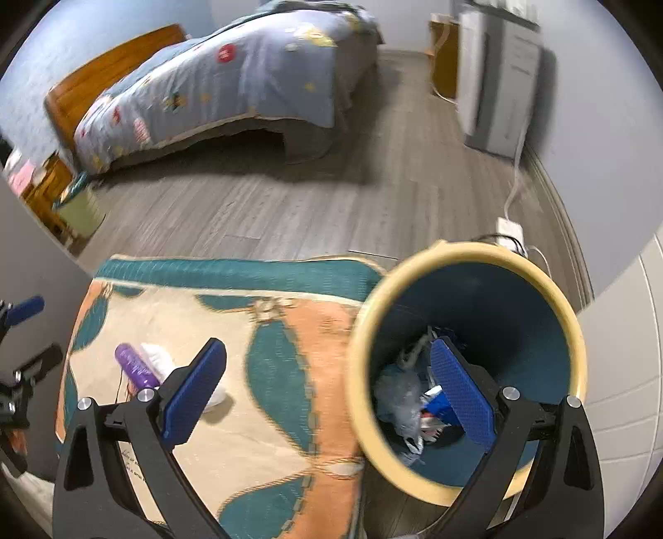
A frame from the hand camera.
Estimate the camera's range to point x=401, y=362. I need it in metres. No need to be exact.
0.34

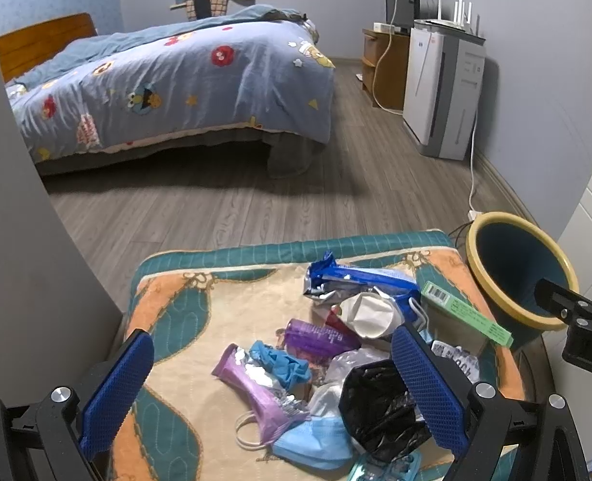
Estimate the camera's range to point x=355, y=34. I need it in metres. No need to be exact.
2.65

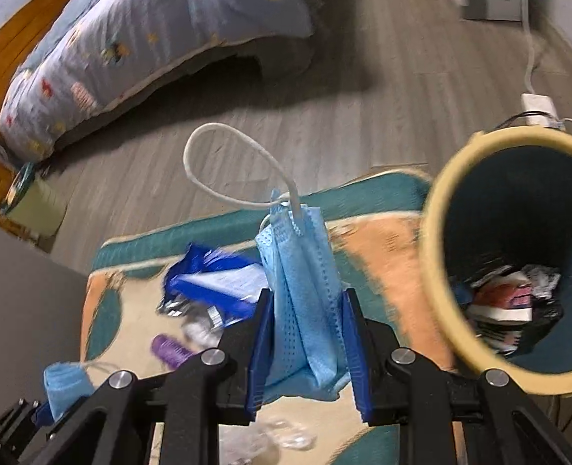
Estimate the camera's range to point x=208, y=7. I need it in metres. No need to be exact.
0.60

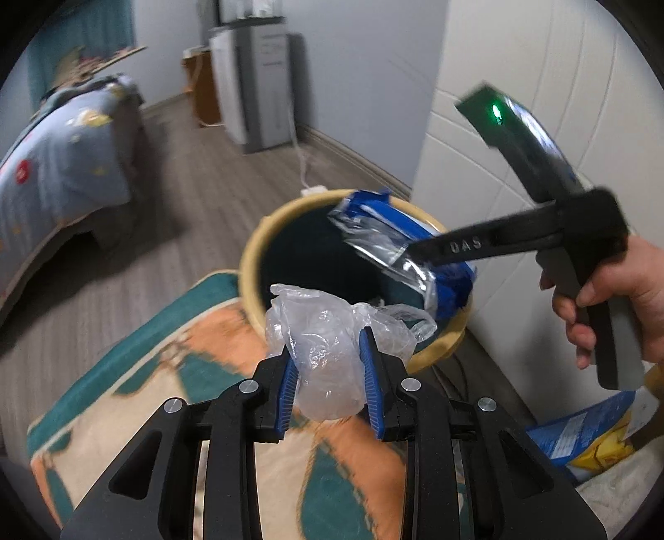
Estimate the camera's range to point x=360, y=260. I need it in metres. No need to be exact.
0.42

